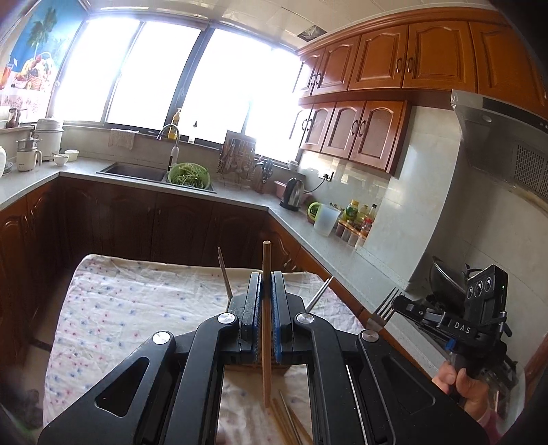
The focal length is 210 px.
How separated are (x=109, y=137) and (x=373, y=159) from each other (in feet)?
6.19

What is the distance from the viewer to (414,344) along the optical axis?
0.43 m

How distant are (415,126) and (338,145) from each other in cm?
55.0

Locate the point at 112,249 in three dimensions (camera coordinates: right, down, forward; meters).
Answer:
(-0.980, 0.163, 1.113)

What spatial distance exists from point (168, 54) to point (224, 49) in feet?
1.72

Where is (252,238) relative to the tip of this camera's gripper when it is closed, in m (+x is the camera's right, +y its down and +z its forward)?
(-0.077, 0.060, 1.323)

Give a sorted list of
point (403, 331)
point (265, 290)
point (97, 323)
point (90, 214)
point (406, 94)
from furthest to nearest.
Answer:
point (90, 214) > point (406, 94) > point (403, 331) > point (97, 323) > point (265, 290)

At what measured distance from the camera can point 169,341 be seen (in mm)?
65

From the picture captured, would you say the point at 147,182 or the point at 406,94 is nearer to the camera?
the point at 406,94

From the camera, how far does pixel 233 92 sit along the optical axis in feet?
5.47

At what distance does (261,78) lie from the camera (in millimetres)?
1692

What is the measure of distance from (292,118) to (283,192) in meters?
0.80

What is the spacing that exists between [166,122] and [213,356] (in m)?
1.95

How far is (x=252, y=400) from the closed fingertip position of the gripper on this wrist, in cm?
31.6

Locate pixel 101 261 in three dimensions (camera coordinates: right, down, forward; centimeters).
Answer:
(-43.9, 10.0, 44.2)

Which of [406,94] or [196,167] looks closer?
[406,94]

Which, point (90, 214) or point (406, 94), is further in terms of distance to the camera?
point (90, 214)

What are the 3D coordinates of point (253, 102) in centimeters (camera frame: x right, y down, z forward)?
(-9.7, -115.4, 176.7)

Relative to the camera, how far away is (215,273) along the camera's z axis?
0.59 m

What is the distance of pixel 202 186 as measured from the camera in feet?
4.58

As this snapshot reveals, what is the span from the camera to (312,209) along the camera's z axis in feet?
3.99

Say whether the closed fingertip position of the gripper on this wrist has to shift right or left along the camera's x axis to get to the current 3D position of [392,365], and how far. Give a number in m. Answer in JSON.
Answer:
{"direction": "right", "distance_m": 0.044}

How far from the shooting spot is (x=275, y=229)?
4.208 feet

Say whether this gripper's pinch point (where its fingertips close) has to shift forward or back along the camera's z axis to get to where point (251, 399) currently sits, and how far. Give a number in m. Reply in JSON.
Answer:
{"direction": "forward", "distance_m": 0.150}

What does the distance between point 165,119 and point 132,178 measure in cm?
81.0

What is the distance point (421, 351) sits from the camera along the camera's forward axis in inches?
15.99

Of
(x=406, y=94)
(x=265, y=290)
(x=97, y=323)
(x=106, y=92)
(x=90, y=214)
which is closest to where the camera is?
(x=265, y=290)
